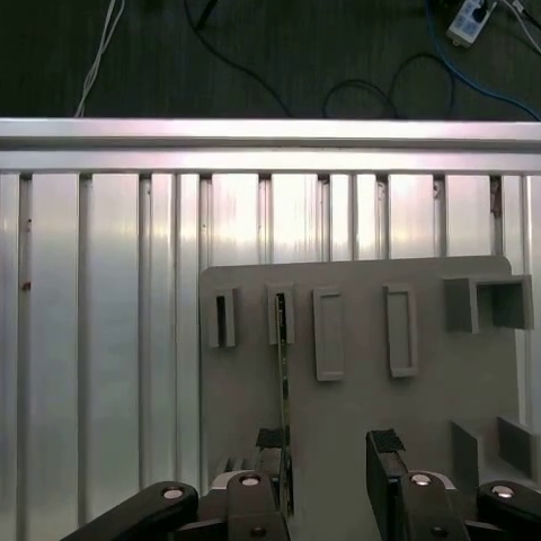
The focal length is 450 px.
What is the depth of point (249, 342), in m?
0.29
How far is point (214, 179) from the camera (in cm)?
30.0
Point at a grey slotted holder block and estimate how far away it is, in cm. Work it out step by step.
Location: (463, 383)
Edge pixels: (202, 407), (516, 394)
Apparent size = sqrt((516 - 202)^2 + (407 - 394)^2) = 314 px
Actual size: about 20.7 cm
Distance from the camera = focal length * actual size / apparent size = 450 * 20.7 / 314 = 29.7 cm
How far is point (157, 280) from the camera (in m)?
0.30
